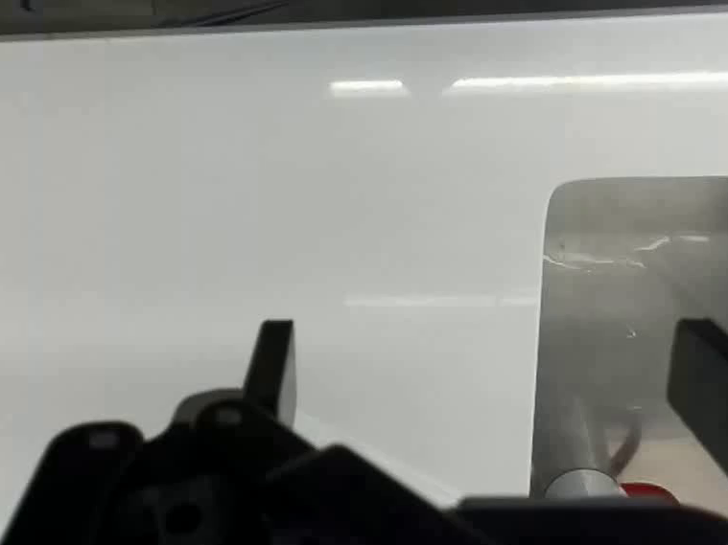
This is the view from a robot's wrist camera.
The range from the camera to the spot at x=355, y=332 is 17.4 inches.
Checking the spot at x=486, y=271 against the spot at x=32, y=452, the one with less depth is the spot at x=486, y=271.
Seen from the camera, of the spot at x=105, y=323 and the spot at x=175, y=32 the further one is the spot at x=105, y=323.
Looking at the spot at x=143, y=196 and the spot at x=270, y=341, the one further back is the spot at x=143, y=196.
